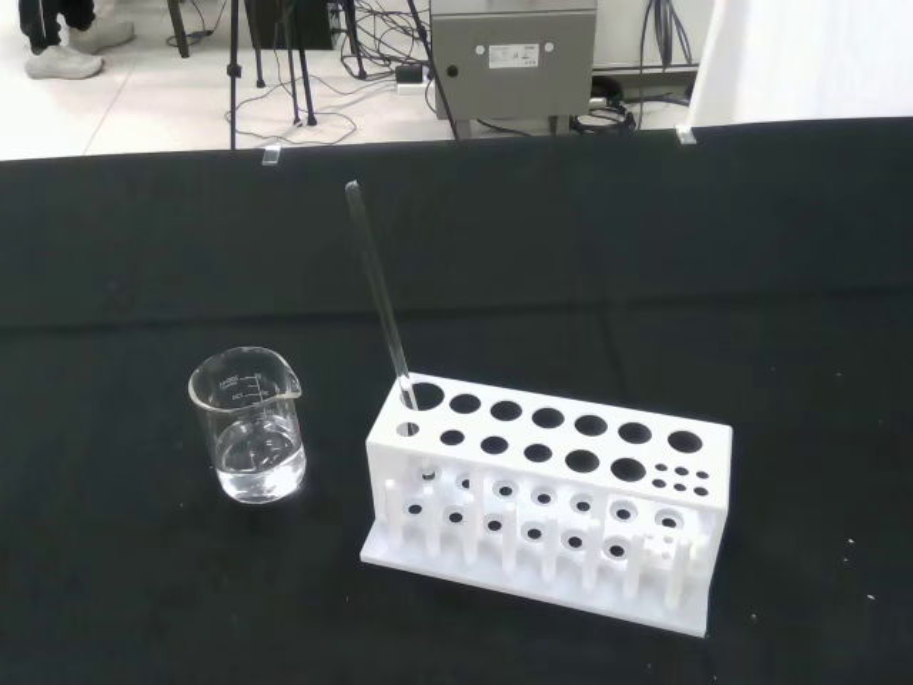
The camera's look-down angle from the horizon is 40°.
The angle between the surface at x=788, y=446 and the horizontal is 0°.
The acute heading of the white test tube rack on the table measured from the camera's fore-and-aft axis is 74°.
